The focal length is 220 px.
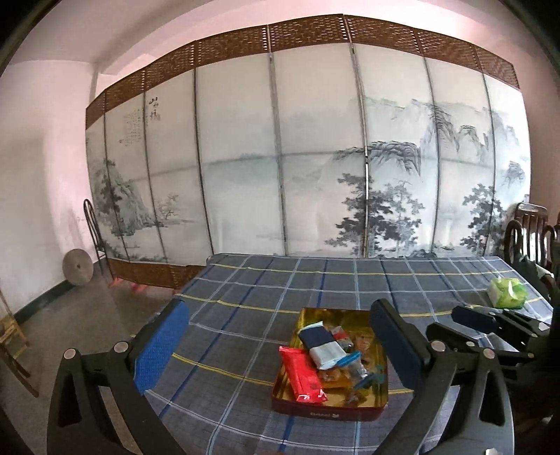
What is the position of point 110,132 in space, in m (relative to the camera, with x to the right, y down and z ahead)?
(-1.444, -0.903, 1.249)

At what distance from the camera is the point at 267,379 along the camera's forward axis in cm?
32.8

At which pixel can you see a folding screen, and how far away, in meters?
(280, 158), 1.171 meters

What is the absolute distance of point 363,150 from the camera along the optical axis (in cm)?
102.8

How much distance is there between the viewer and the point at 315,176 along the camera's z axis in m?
1.16

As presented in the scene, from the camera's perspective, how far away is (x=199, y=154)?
121.7 cm

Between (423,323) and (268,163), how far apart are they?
1.09 m

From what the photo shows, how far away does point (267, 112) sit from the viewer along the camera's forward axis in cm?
108.8

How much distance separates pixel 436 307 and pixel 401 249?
827 millimetres

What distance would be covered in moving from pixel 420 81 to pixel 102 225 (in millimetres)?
2860

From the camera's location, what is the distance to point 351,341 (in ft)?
1.26

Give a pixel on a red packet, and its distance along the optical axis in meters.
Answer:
[303,371], 0.293 meters

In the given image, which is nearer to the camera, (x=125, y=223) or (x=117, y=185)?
(x=117, y=185)

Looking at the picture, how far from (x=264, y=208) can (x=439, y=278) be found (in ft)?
3.31

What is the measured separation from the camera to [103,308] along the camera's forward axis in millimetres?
1476

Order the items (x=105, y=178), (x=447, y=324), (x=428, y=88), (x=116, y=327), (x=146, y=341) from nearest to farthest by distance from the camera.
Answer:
(x=146, y=341)
(x=447, y=324)
(x=428, y=88)
(x=116, y=327)
(x=105, y=178)

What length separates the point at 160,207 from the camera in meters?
1.41

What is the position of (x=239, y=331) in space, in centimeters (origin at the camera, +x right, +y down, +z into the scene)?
(-9.1, 21.6, 45.7)

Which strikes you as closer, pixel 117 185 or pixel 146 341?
pixel 146 341
